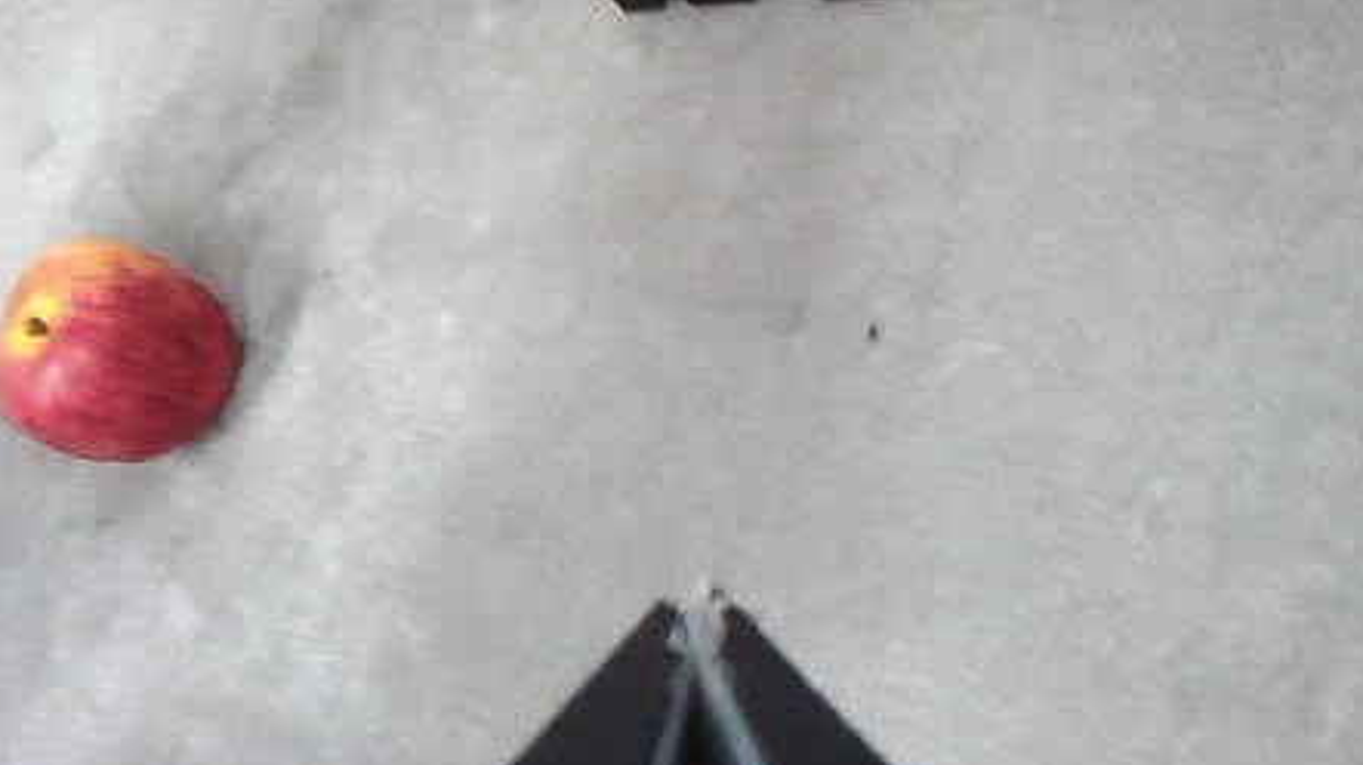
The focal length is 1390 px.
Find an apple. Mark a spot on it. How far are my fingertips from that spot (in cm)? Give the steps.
Where the fingertips would meet: at (711, 631), depth ≈ 13.4 cm
Apple: at (115, 353), depth ≈ 44.7 cm
Ahead = object depth − fingertip depth = 44.7 − 13.4 = 31.3 cm
Right of the fingertips ≈ -19.1 cm
Down from the fingertips ≈ -2.9 cm
Distance = √(ahead² + right² + down²) = √(31.3² + (-19.1)² + (-2.9)²) = 36.8 cm
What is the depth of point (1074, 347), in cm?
34.3
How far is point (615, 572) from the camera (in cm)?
38.7
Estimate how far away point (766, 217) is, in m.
0.404
